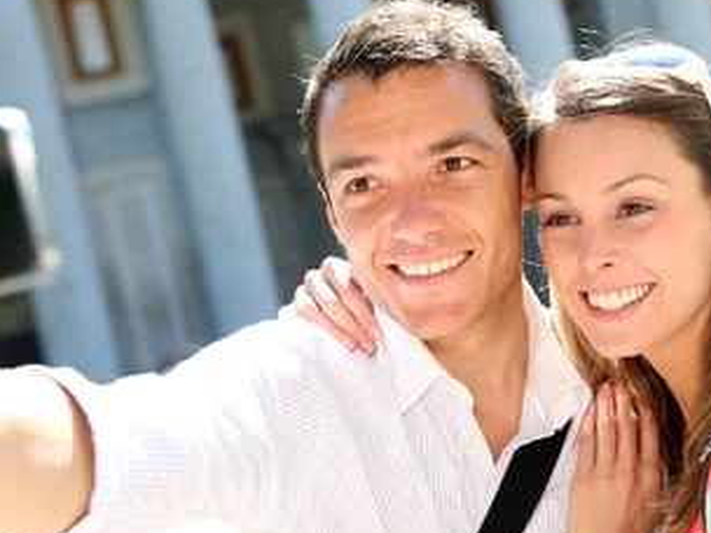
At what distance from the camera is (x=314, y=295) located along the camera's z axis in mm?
2782

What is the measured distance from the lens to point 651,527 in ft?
7.93

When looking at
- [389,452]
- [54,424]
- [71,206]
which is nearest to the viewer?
[54,424]

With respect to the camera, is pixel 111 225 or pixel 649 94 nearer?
pixel 649 94

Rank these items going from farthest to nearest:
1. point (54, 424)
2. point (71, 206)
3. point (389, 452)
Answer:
1. point (71, 206)
2. point (389, 452)
3. point (54, 424)

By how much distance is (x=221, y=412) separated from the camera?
7.16 feet

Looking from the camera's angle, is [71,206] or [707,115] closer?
[707,115]

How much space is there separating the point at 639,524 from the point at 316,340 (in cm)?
70

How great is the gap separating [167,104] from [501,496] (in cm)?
2637

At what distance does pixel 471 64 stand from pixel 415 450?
78 cm

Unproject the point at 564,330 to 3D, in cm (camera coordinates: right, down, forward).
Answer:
(45, 14, 283)

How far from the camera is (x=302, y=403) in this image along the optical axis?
7.62 ft

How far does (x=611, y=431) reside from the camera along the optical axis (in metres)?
2.51

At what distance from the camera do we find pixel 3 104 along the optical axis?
90.8 feet

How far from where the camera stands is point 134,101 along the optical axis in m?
32.2

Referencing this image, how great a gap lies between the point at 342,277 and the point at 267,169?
32.1 metres

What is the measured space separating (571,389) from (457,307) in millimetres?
308

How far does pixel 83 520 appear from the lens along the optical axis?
5.79 feet

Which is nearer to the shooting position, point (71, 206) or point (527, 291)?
point (527, 291)

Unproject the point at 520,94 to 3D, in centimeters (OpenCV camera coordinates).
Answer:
(34, -36, 272)

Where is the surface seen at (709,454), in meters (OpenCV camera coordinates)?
(0.59, 0.31, 2.16)

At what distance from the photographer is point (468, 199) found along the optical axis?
2.52 meters

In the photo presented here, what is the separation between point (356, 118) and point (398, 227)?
235 millimetres
